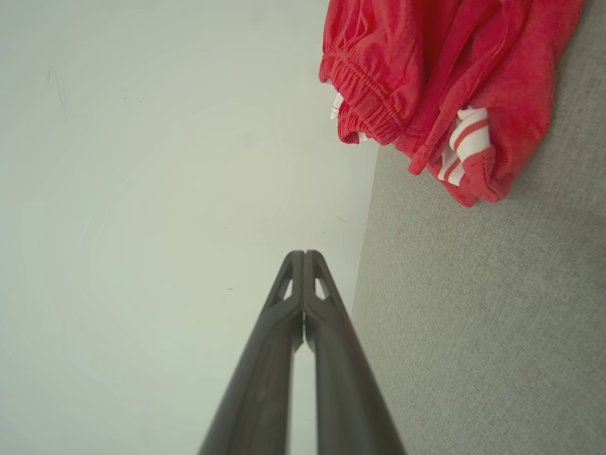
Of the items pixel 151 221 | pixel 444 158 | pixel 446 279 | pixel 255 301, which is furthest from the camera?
pixel 255 301

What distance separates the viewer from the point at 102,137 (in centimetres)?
53.6

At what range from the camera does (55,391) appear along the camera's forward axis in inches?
34.08

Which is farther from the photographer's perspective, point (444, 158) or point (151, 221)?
point (151, 221)

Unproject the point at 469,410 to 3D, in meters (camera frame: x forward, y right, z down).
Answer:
(0.181, 0.100, 0.110)

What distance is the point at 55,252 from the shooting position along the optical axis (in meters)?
0.646

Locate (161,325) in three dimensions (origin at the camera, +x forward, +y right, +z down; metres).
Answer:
(0.752, -0.341, 0.236)

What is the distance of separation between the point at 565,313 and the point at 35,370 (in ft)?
3.727

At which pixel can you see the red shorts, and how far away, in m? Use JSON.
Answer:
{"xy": [448, 81], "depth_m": 0.155}

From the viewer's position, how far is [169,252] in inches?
25.59

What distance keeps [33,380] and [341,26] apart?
1.139 metres

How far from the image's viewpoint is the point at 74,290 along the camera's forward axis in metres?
0.695

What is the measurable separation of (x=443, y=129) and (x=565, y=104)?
5.1 centimetres

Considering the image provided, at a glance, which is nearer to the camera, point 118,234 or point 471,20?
point 471,20

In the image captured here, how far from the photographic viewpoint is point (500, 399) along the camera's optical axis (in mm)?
158

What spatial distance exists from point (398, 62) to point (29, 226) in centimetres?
75.6

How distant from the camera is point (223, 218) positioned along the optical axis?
0.615 meters

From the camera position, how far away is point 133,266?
66.7cm
